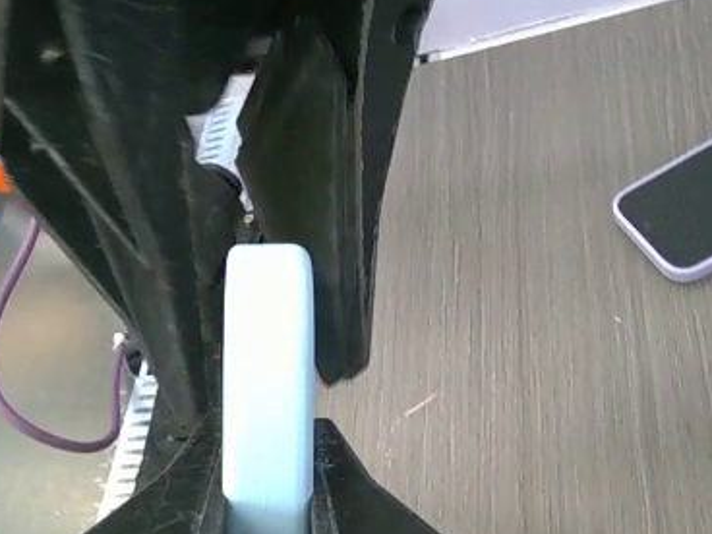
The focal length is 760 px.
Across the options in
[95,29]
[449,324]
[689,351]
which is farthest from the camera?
[449,324]

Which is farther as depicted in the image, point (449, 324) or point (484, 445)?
point (449, 324)

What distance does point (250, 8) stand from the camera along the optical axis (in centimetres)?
16.5

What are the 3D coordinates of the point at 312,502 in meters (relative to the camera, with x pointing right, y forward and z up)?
(-0.006, 0.095, -0.030)

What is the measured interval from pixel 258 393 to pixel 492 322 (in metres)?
0.398

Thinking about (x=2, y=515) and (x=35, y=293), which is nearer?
(x=2, y=515)

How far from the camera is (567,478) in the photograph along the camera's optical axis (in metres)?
0.410

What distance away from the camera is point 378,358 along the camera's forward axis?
500 millimetres

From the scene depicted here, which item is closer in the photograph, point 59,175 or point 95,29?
point 95,29

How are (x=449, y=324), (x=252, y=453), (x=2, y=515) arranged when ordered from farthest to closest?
(x=2, y=515) > (x=449, y=324) > (x=252, y=453)

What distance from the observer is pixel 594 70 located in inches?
22.83

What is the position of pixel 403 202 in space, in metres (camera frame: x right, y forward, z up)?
(0.034, 0.574, 0.047)

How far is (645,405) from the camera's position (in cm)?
41.9

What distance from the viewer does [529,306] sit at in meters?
0.482

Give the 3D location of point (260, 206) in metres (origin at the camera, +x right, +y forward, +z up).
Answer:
(-0.024, 0.192, 0.015)

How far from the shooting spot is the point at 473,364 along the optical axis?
47.2 centimetres

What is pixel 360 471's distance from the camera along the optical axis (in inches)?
4.18

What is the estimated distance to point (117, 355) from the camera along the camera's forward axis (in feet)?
1.899

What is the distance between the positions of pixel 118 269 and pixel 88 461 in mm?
428

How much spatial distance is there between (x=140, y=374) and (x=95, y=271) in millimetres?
420

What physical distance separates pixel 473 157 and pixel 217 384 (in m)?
0.447

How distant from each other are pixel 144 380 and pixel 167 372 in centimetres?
42.4

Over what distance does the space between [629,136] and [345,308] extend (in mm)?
418
